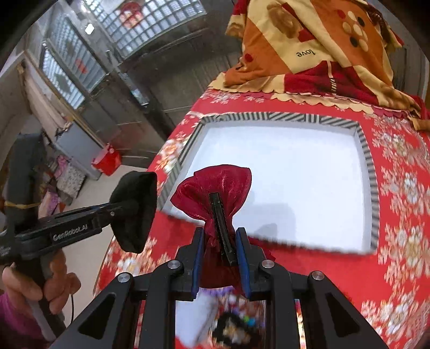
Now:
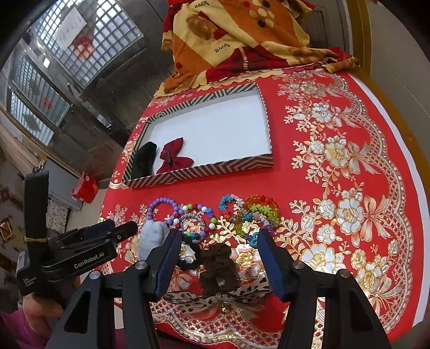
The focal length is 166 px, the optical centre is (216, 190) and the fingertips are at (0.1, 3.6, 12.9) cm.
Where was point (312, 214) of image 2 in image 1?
[374, 316]
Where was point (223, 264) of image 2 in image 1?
out of view
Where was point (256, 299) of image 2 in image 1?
out of view
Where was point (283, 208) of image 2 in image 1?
[356, 308]
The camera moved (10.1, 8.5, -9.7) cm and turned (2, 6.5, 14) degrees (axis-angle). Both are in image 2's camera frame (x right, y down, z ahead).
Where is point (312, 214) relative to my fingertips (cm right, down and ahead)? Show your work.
Match in image 1: (374, 316)
Lens distortion: too large to triangulate
Depth ≈ 20.4 cm
Right of the camera ≈ 13.4 cm
Down from the camera ≈ 3.4 cm
Offset = (right, down, depth) - fingertips = (13.4, 3.4, 20.4) - (0.1, 3.6, 12.9) = (13.3, -0.2, 7.5) cm
Would the fingertips close on that exact spot? no
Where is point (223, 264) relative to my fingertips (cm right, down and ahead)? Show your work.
Match in image 1: out of view, so can't triangulate
Depth ≈ 20.0 cm
Right of the camera ≈ 0.8 cm
Down from the camera ≈ 9.6 cm
Offset = (right, down, depth) - fingertips = (0.8, 9.6, 20.0) - (0.1, 3.6, 12.9) = (0.7, 6.0, 7.1) cm
Would the fingertips close on that exact spot? no
